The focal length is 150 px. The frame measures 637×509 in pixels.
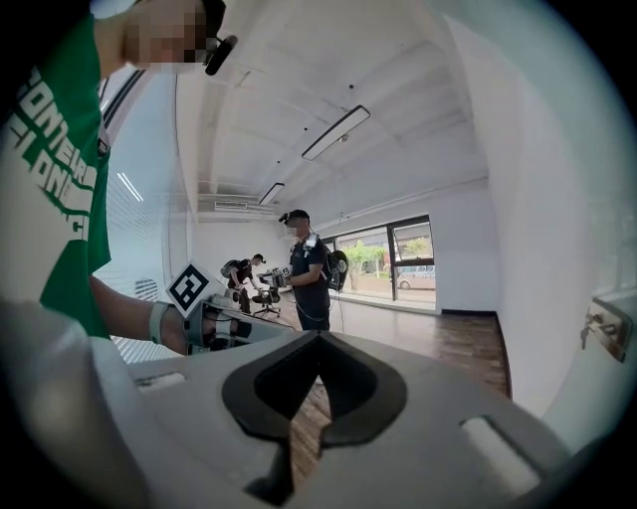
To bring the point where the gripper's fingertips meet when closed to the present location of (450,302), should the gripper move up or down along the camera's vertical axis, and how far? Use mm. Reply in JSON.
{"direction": "down", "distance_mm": 715}

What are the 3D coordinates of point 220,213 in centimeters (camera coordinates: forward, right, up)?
(368.9, -273.2, 115.4)

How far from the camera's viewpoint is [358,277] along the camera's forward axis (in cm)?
359.2

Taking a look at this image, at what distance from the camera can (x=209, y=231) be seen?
12.260ft

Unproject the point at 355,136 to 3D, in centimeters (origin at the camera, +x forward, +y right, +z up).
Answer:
(230.8, 67.7, 216.2)

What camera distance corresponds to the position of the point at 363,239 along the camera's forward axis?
3.421 metres

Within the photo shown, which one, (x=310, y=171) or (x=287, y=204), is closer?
(x=310, y=171)

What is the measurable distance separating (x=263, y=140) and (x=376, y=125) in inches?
80.06

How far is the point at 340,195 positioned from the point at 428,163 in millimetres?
1899

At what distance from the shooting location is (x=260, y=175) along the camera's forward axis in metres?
3.287

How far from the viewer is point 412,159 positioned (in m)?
2.103

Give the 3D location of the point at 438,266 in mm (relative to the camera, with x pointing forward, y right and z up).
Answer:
(2059, 1927, -198)

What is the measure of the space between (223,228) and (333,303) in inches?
146.27

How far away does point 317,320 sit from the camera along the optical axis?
1.101 metres

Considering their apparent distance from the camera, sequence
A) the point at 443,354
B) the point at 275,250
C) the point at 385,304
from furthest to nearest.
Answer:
1. the point at 275,250
2. the point at 385,304
3. the point at 443,354

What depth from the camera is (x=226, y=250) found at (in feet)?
12.833

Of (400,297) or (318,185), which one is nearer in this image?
(400,297)

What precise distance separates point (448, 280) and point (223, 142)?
450.2 centimetres

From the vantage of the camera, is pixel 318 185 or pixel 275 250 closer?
pixel 318 185

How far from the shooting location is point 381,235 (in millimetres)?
3059

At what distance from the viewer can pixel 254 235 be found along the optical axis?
438.7cm

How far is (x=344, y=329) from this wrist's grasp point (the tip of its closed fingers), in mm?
2405

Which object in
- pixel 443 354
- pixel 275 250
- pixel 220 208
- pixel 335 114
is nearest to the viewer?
pixel 443 354

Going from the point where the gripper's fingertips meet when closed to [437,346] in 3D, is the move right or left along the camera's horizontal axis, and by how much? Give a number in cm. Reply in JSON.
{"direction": "right", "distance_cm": 139.0}

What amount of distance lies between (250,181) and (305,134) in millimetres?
1892

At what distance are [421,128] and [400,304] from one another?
10.612 ft

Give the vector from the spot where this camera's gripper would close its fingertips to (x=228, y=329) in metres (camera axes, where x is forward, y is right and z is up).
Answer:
(0.074, -0.119, -0.052)
